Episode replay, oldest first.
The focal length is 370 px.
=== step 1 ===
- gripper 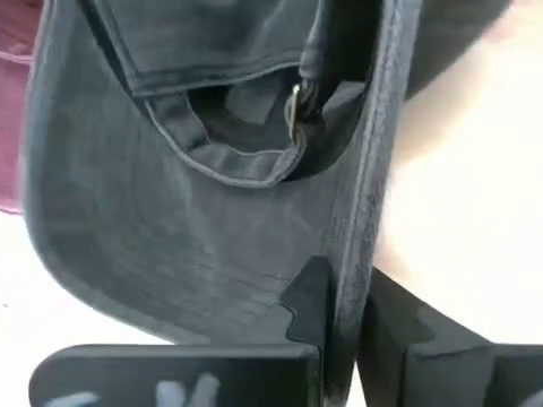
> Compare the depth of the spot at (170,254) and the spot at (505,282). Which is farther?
The spot at (170,254).
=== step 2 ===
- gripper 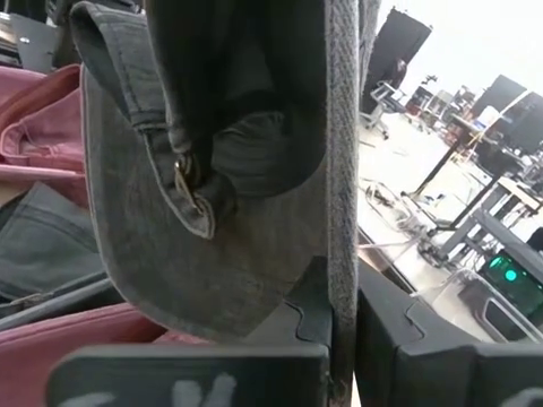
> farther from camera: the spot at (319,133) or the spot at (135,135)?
The spot at (135,135).
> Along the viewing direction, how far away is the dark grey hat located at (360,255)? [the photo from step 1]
0.072 metres.
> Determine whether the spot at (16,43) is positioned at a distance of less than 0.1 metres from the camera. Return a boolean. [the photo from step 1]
False
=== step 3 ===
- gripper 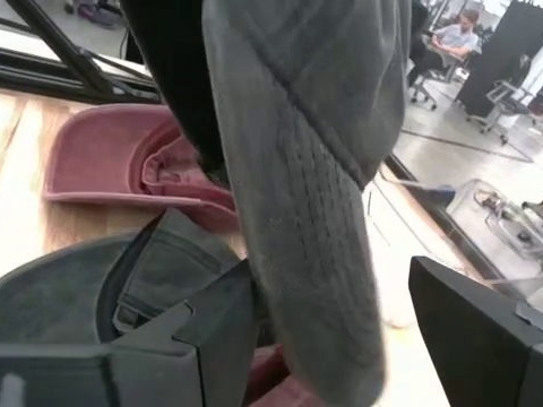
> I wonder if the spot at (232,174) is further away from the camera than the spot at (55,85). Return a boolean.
False
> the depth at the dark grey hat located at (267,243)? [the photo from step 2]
0.144 metres.
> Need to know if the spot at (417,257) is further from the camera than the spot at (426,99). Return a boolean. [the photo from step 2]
False
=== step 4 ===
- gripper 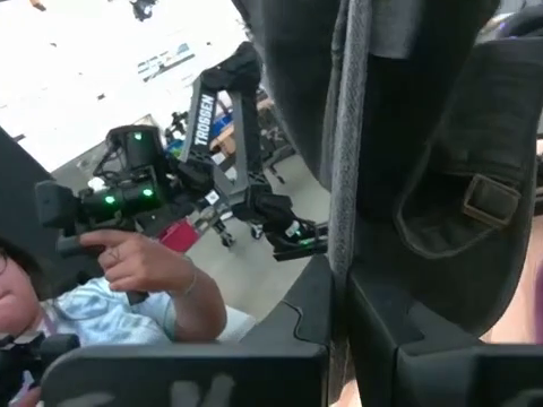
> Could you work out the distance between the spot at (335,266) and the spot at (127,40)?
5.265 metres.
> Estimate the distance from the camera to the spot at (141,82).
4.660 metres.
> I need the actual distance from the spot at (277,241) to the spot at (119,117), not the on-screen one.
4.353 metres.
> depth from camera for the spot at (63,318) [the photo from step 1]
0.174 metres.
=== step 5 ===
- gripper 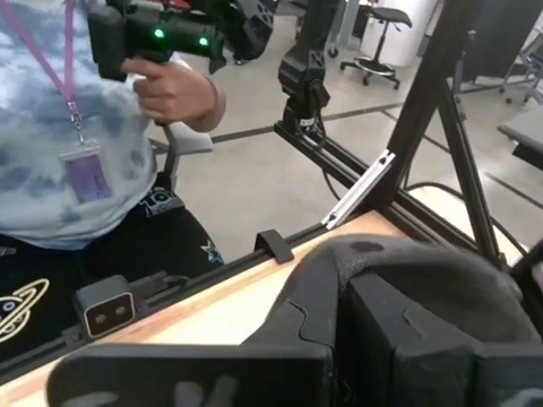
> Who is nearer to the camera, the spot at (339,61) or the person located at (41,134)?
The person located at (41,134).
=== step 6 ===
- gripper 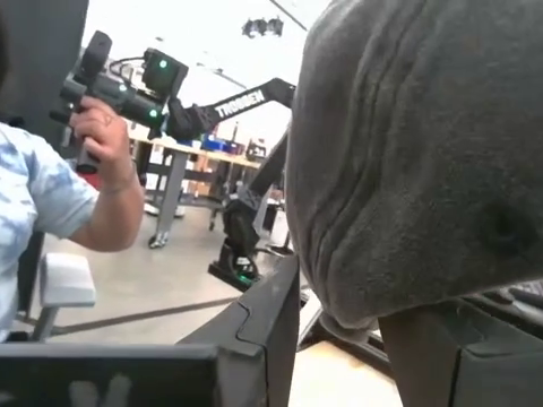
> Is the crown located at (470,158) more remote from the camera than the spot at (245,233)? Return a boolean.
False
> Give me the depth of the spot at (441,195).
0.073 metres.
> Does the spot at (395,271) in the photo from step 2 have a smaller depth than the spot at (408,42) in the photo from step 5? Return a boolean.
True
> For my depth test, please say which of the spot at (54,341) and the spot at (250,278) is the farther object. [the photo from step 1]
The spot at (54,341).
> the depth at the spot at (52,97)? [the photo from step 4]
4.183 metres.
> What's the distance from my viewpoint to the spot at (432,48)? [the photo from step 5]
0.451 metres.
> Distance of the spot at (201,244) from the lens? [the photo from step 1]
0.155 metres.
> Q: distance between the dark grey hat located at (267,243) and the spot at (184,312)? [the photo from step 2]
0.043 metres.
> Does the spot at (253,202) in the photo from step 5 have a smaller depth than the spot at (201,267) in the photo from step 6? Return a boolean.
True
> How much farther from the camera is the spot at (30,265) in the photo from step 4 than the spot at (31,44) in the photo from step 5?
0.141 metres.
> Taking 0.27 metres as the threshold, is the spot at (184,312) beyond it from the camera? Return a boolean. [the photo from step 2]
False
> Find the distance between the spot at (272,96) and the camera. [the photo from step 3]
0.077 metres.
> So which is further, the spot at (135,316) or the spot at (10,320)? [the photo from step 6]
The spot at (135,316).
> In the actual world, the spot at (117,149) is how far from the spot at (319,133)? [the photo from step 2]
0.083 metres.
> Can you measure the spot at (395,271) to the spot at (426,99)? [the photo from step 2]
3.855 metres.
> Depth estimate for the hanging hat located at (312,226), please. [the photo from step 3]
0.086 metres.
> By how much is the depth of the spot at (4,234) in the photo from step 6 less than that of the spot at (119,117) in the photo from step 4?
3.875 metres.
